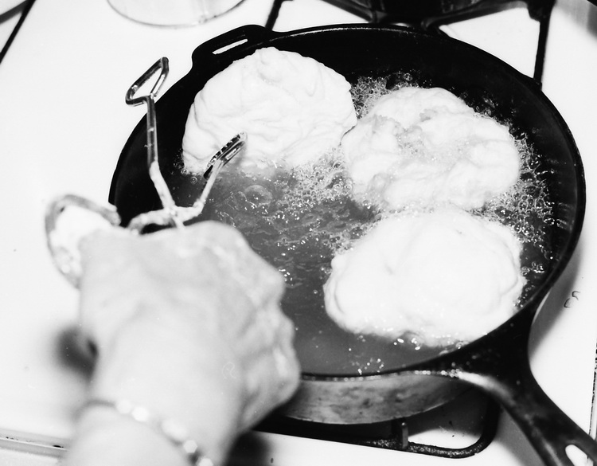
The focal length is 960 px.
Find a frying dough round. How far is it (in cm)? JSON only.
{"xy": [427, 278], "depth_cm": 55.1}
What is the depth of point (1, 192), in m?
0.667
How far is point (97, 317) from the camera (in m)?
0.415
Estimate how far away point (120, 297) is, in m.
0.417
